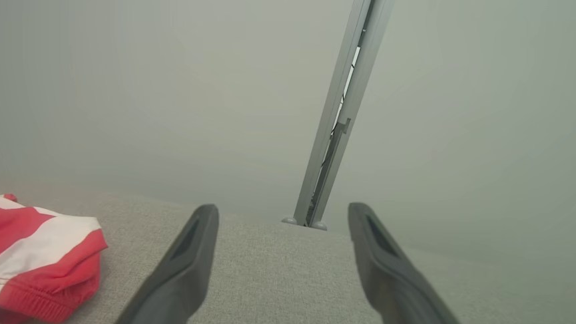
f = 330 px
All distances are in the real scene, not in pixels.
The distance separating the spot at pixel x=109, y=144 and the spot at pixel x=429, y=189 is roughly 74 cm.
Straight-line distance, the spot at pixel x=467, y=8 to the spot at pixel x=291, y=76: 37 cm.
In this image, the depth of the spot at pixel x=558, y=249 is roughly 83 cm.
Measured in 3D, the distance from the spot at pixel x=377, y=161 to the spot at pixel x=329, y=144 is 12 cm.
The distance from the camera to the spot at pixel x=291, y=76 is 69 cm.
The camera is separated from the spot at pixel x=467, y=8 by 67 cm.
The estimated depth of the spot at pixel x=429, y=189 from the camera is 78 cm.
